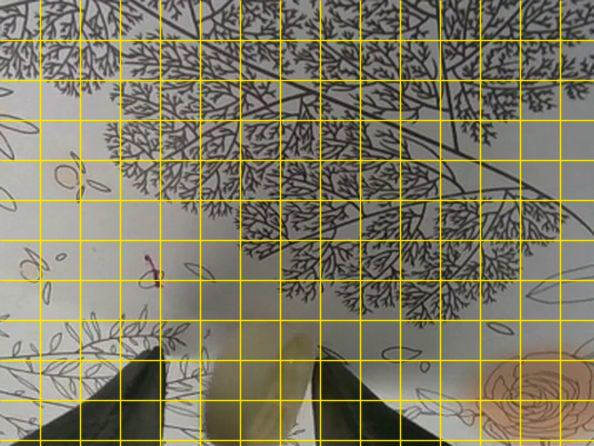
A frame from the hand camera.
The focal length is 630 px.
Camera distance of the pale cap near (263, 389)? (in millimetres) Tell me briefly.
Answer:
Somewhere near 136 millimeters.
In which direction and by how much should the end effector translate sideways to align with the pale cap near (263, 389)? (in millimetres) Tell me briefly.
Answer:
It's 6 millimeters to the right.
